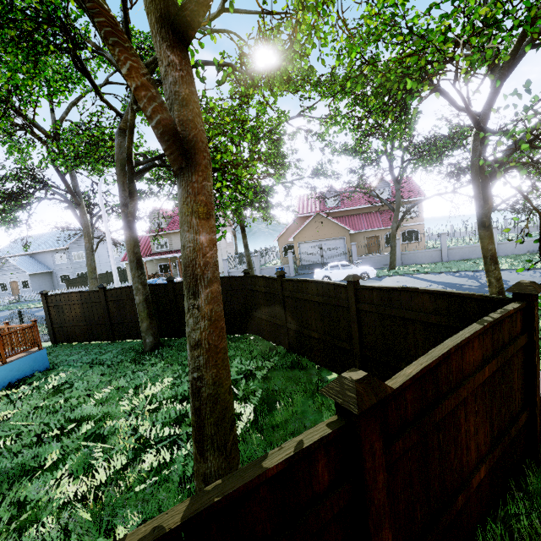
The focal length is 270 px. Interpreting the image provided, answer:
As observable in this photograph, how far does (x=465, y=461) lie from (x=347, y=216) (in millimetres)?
33588

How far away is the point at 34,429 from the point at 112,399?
1.64 m

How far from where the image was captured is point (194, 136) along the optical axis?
3162mm

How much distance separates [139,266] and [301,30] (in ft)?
28.5

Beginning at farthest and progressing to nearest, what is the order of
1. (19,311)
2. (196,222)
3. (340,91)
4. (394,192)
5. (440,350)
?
(394,192) > (19,311) > (340,91) > (196,222) > (440,350)

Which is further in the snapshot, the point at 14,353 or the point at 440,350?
the point at 14,353

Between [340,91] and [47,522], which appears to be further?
[340,91]

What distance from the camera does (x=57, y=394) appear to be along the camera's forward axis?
26.8 ft

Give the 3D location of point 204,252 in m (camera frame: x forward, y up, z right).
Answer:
(3.22, 0.22, -0.79)

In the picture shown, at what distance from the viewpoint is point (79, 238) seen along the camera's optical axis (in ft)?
133

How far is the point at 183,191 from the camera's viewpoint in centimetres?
319

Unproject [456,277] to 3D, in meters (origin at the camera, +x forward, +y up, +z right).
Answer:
(16.91, -0.45, 11.65)

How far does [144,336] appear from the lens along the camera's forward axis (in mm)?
10164

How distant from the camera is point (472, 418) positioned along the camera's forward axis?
2738mm

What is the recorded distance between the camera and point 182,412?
6.48 metres

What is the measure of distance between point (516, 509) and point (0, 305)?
149ft

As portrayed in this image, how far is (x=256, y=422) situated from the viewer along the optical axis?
561 centimetres

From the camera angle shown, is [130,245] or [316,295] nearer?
[316,295]

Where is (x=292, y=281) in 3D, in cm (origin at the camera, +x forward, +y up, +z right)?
(781, -31, 65)

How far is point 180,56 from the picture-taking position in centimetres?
307

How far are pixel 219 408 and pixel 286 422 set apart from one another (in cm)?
304

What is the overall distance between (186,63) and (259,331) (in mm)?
8483

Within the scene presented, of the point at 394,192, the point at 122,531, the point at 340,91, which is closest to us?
the point at 122,531
